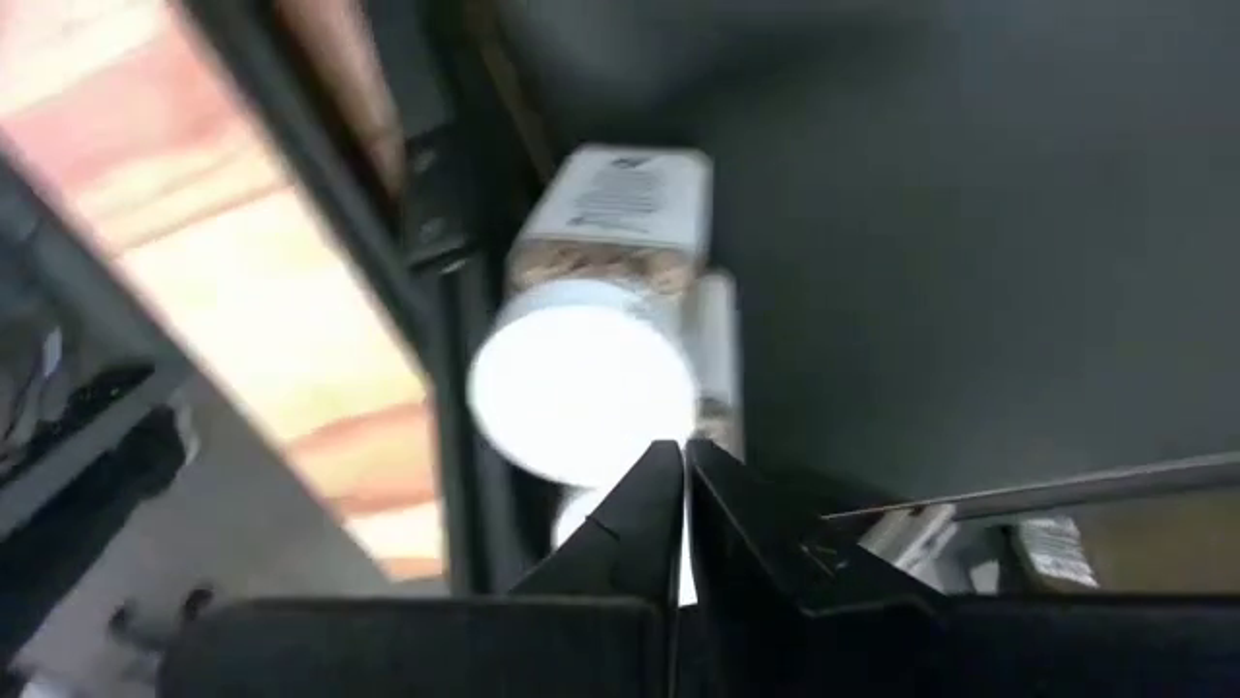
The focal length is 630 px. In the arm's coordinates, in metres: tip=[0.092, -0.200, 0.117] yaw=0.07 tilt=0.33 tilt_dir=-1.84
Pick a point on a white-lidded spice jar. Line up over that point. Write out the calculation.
White-lidded spice jar: pixel (617, 225)
Going straight down, the gripper lands at: (688, 382)
Offset right in the picture ~ -0.019 m
Offset up in the picture ~ 0.015 m
Picture right, in the arm's axes = (cos(yaw), sin(yaw)) = (cos(0.07), sin(0.07)) = (0.998, 0.070)
Picture up, in the arm's axes = (-sin(yaw), cos(yaw)) = (-0.070, 0.998)
Move = offset right * picture right + offset up * picture up = -0.019 * (0.998, 0.070) + 0.015 * (-0.070, 0.998) = (-0.020, 0.014) m
Goal = tip + move = (0.092, -0.200) + (-0.020, 0.014) = (0.072, -0.186) m
Distance to move = sqrt((-0.020)**2 + 0.014**2) = 0.024 m
Lined up before the move (within 0.02 m)? 0.024 >= 0.02, so no
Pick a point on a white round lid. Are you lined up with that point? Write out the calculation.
White round lid: pixel (584, 390)
Going straight down, the gripper lands at: (688, 382)
Offset right in the picture ~ -0.021 m
Offset up in the picture ~ -0.004 m
Picture right, in the arm's axes = (cos(yaw), sin(yaw)) = (cos(0.07), sin(0.07)) = (0.998, 0.070)
Picture up, in the arm's axes = (-sin(yaw), cos(yaw)) = (-0.070, 0.998)
Move = offset right * picture right + offset up * picture up = -0.021 * (0.998, 0.070) + (-0.004) * (-0.070, 0.998) = (-0.021, -0.005) m
Goal = tip + move = (0.092, -0.200) + (-0.021, -0.005) = (0.071, -0.205) m
Distance to move = sqrt((-0.021)**2 + (-0.005)**2) = 0.022 m
Lined up (within 0.02 m)? 0.022 >= 0.02, so no
